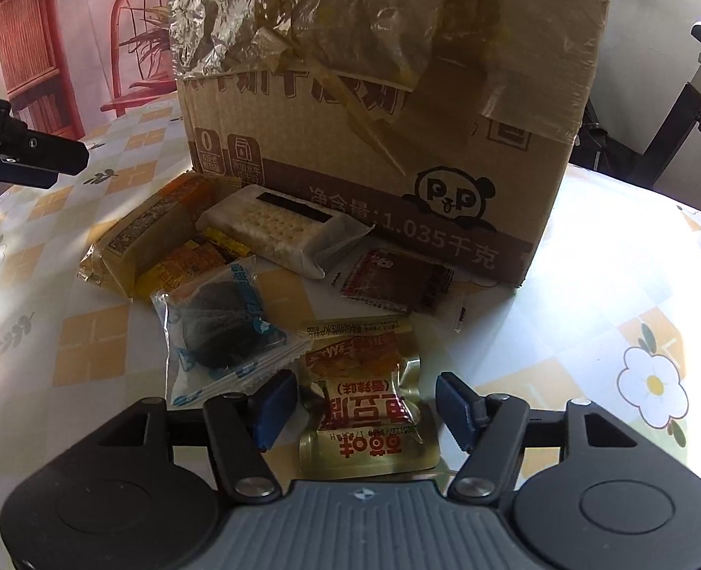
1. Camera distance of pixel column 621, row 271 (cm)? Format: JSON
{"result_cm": 22.1}
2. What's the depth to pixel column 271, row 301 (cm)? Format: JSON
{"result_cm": 20.5}
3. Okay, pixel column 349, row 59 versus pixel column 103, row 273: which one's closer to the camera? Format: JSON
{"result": "pixel column 349, row 59"}
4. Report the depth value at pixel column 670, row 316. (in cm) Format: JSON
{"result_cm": 18.8}
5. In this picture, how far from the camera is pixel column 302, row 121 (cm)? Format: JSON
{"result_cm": 21.1}
